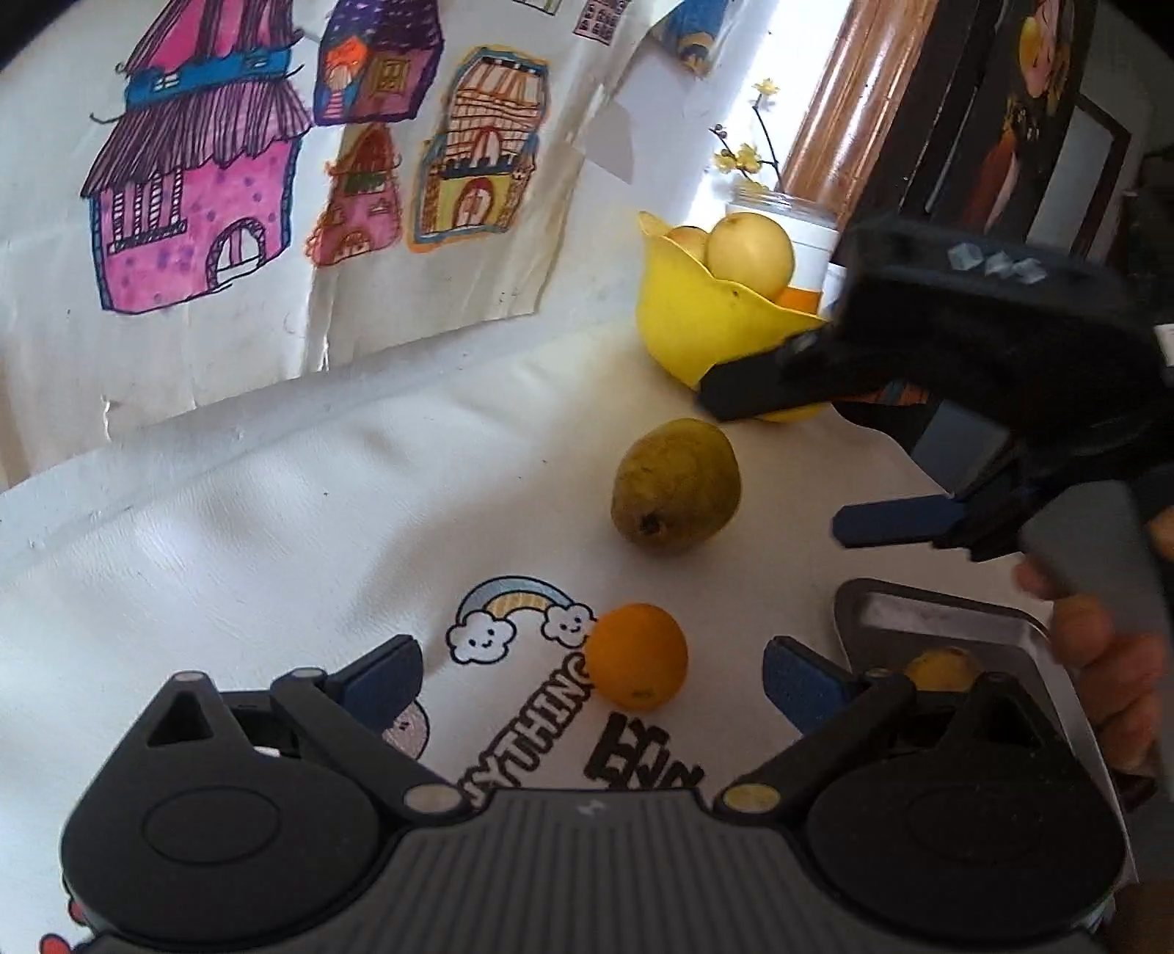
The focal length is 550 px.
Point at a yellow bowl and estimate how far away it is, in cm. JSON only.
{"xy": [690, 323], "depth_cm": 33.7}
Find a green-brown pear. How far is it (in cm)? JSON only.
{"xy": [677, 485], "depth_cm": 21.0}
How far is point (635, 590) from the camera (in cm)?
21.8
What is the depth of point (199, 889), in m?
0.033
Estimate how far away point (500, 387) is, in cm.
30.4
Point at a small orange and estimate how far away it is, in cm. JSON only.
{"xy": [637, 655], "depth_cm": 15.9}
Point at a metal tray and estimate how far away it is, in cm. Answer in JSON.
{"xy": [947, 613], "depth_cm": 25.7}
